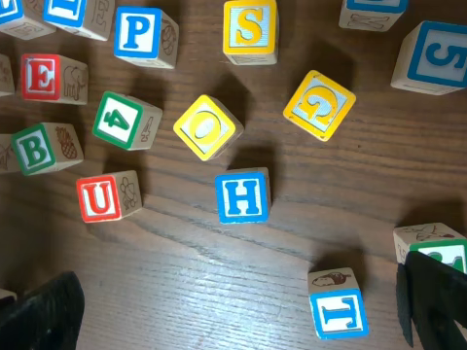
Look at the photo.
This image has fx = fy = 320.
<question>What would you say the width of the yellow cube seen at column 322, row 101 is? No need to be exact.</question>
<answer>30 mm</answer>
